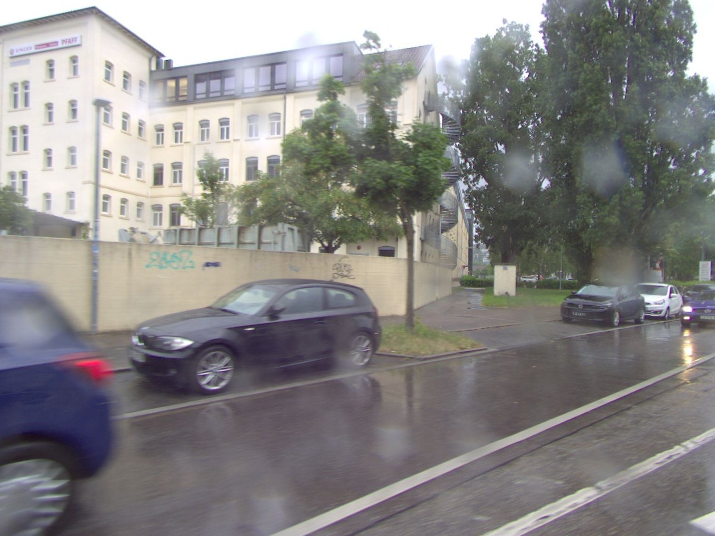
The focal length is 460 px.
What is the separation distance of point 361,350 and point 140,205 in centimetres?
4070

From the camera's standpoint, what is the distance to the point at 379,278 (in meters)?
15.2

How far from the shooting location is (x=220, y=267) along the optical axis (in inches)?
445

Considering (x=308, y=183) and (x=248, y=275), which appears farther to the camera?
(x=308, y=183)

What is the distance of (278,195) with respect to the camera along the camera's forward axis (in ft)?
49.8

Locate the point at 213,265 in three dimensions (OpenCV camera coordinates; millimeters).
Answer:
(-3554, -52, 11190)

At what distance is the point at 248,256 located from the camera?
467 inches

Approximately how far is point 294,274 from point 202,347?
730cm

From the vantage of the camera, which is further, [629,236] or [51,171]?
[51,171]

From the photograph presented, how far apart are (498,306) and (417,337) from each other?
10567 millimetres

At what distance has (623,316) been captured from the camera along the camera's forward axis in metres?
18.7

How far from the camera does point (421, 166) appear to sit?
9783 millimetres

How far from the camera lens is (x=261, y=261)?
12115 mm

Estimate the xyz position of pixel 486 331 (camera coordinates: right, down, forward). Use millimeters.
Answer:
(3318, 1604, 12299)

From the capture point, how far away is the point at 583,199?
110 feet

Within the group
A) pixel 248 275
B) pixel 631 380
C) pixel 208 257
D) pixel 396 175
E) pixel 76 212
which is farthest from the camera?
pixel 76 212

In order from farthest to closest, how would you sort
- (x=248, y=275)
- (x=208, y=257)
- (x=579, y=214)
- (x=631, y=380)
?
(x=579, y=214) → (x=248, y=275) → (x=208, y=257) → (x=631, y=380)

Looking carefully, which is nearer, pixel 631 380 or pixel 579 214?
pixel 631 380

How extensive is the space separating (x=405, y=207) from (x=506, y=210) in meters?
35.1

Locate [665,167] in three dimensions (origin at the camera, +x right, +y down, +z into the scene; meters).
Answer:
(22.85, -7.23, 36.39)

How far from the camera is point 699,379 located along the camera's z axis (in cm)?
702

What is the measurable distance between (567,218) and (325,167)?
33.2 metres

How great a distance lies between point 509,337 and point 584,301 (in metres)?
6.31
